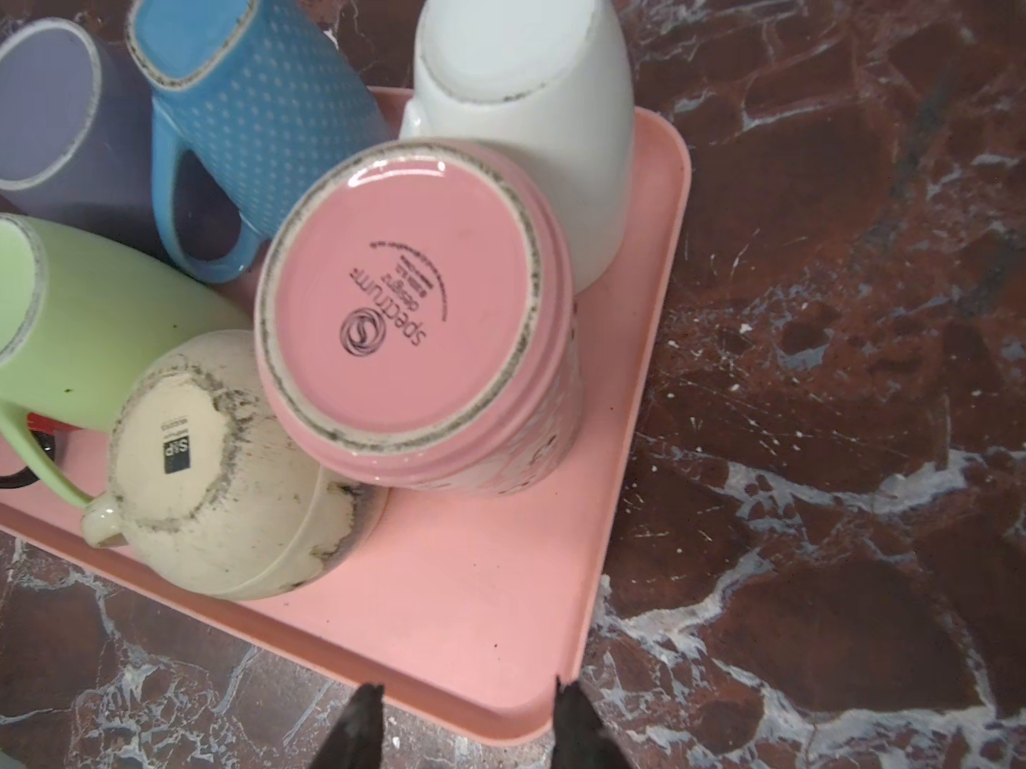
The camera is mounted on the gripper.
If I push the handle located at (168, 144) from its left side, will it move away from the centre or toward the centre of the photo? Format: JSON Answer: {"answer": "toward the centre"}
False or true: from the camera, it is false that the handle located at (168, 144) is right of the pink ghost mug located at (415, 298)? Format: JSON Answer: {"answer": "true"}
